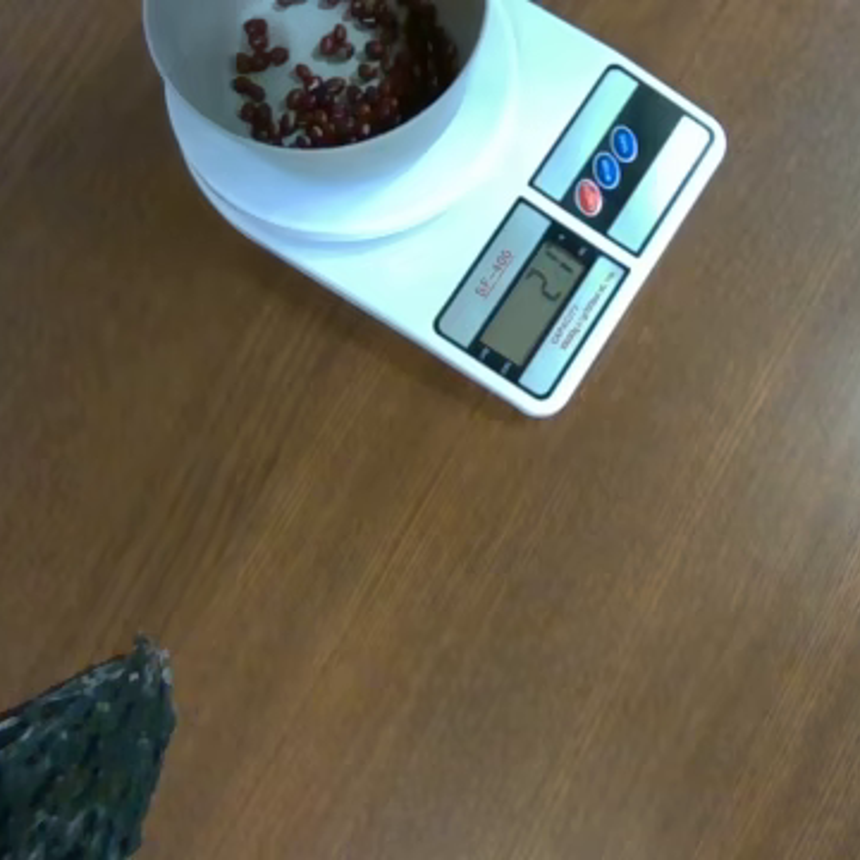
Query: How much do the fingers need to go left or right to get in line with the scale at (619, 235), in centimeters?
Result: Should be 3.2 cm to the right.
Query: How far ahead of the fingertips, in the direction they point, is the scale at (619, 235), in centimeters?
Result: 26.0 cm or so.
